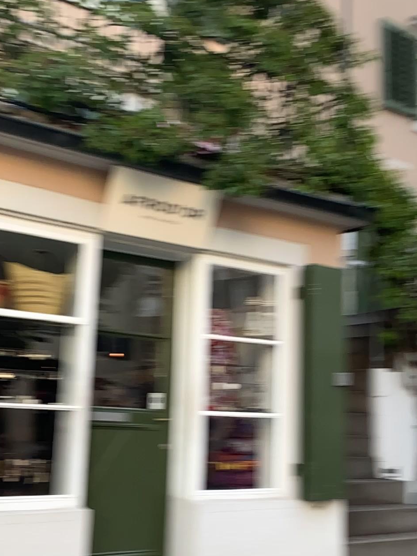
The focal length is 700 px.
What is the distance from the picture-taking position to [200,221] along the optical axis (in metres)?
4.70

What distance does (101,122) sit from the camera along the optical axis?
4131 millimetres

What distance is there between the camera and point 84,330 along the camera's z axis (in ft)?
14.1

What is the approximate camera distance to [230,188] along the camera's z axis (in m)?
4.57

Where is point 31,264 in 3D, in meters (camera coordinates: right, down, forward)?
(-1.06, -0.08, 4.25)

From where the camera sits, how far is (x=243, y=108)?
4.52 metres

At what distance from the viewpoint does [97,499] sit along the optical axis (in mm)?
4438

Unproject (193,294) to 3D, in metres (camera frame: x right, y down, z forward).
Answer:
(-0.10, 0.11, 4.75)

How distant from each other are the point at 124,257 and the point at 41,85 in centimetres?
132

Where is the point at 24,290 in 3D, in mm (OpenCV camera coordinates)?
(-1079, 77, 4182)

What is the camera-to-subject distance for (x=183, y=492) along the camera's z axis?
14.6ft

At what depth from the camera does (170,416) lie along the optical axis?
15.4 feet

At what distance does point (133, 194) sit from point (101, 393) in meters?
1.29

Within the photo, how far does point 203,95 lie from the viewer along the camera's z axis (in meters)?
4.51
